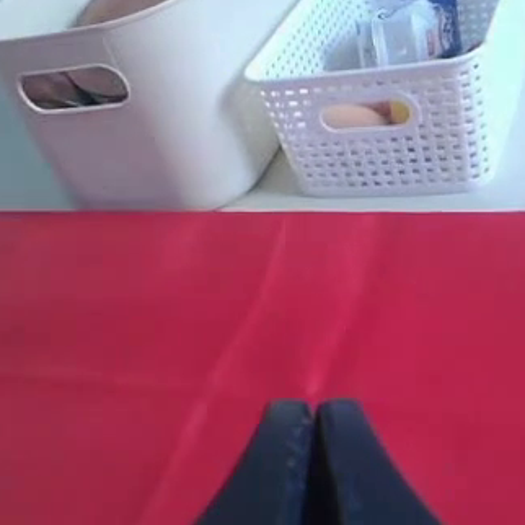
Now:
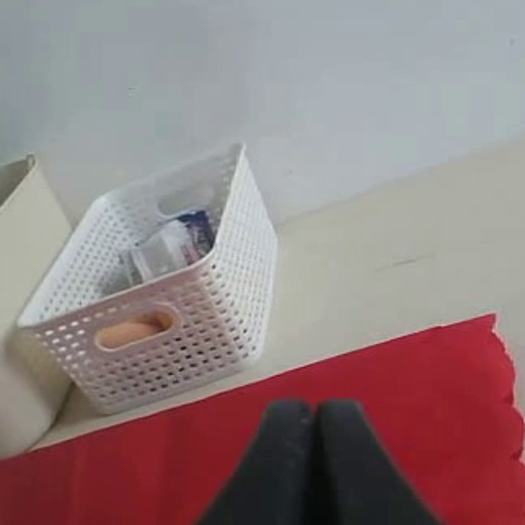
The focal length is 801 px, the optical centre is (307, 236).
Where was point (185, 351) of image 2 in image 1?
[411, 153]
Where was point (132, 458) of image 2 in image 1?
[335, 253]
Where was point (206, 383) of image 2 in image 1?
[423, 194]
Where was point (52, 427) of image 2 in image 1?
[252, 191]
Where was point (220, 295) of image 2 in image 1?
[472, 102]
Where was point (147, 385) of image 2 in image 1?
[359, 178]
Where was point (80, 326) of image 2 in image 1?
[308, 96]
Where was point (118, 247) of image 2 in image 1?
[351, 13]
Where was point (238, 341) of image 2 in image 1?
[474, 158]
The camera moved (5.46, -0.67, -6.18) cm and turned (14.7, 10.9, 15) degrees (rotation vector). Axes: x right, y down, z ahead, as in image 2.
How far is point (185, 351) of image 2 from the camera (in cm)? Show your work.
In image 1: (411, 153)
Lens distortion: small
Corrected for the turn = (411, 153) rotated by (-14.7, -10.9, -15) degrees = (261, 354)
Disparity in x = 261 − 185 = 76 px
Pixels from centre = 261 − 307 = -46 px
Depth = (focal length × move right − pixels from centre × move ahead) ÷ disparity = (801 × 5.46 − (-46) × (-6.18)) ÷ 76 = (4373.46 − 284.28) ÷ 76 = 4089.18 ÷ 76 = 53.8 cm
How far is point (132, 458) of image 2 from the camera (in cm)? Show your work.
In image 1: (335, 253)
Lens distortion: small
Corrected for the turn = (335, 253) rotated by (-14.7, -10.9, -15) degrees = (212, 476)
Disparity in x = 212 − 132 = 80 px
Pixels from centre = 212 − 307 = -95 px
Depth = (focal length × move right − pixels from centre × move ahead) ÷ disparity = (801 × 5.46 − (-95) × (-6.18)) ÷ 80 = (4373.46 − 587.1) ÷ 80 = 3786.36 ÷ 80 = 47.3 cm
